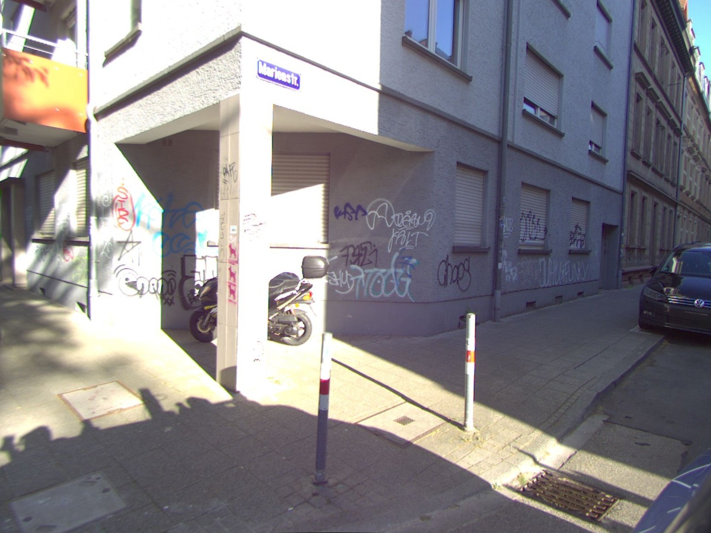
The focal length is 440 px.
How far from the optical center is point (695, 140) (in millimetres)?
28854

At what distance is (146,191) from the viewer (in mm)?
6614

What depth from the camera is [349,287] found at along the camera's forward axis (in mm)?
6854

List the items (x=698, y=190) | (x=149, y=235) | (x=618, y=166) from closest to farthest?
1. (x=149, y=235)
2. (x=618, y=166)
3. (x=698, y=190)

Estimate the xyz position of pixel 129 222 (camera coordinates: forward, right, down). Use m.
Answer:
(6.61, -3.49, -0.65)

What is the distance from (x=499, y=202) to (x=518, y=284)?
189cm

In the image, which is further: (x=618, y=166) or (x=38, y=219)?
(x=618, y=166)

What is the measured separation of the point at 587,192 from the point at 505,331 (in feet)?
23.7

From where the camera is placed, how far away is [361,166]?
6.76 metres

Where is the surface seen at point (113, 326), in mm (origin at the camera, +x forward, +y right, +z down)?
(6644, -3747, 894)

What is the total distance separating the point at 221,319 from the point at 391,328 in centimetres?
317

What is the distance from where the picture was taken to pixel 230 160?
14.2 ft

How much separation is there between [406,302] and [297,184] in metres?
2.46

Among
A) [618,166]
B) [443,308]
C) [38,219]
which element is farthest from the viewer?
[618,166]

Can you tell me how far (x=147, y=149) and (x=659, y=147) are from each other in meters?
22.4

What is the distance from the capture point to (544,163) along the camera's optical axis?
10.2 metres

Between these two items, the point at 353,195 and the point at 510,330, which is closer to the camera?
the point at 353,195

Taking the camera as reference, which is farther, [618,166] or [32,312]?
[618,166]

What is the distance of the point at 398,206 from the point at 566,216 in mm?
6544

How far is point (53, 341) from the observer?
222 inches

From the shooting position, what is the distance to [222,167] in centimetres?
441

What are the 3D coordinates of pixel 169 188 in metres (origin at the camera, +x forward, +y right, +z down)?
(6.62, -2.86, -1.15)

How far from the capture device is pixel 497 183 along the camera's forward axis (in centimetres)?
837
